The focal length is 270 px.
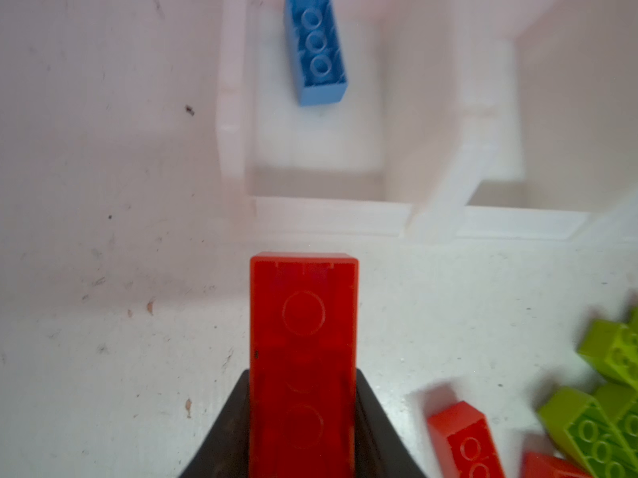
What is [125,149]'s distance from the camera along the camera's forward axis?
17.0 cm

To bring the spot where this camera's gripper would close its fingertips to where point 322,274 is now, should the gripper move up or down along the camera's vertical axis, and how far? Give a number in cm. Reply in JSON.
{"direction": "up", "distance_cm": 4.0}

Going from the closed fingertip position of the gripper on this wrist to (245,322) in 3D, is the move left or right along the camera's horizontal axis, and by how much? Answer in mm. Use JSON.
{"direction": "left", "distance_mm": 42}

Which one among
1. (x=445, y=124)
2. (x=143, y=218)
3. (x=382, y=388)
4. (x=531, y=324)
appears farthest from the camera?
(x=531, y=324)

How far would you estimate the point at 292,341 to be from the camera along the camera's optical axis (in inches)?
2.93

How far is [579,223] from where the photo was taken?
7.41 inches

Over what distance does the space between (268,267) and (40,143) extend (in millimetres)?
198

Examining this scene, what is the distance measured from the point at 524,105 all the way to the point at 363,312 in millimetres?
209

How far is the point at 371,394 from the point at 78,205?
7.81 inches

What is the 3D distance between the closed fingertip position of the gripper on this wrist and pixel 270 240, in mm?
106

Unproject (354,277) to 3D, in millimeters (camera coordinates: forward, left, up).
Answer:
(76, -9, -10)

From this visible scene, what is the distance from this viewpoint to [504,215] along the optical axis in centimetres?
17.2

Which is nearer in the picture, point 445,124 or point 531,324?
point 445,124

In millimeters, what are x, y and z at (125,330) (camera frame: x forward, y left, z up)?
(162, 123, -54)

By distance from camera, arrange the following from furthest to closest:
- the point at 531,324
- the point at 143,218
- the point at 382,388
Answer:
the point at 531,324 → the point at 382,388 → the point at 143,218

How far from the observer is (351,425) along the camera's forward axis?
7.7cm

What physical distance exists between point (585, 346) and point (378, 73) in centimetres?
25.6

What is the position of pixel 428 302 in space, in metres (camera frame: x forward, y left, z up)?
(0.206, -0.080, -0.044)

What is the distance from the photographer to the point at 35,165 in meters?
0.158

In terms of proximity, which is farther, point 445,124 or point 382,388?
point 382,388

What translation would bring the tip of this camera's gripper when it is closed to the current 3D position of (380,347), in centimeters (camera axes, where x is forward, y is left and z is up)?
(10.1, -5.1, -2.3)

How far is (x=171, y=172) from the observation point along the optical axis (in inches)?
6.88

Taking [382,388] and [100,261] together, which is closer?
[100,261]

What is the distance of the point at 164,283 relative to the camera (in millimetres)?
169

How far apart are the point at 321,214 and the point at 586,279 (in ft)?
0.783

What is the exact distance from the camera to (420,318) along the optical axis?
0.204 metres

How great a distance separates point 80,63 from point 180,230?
0.126 meters
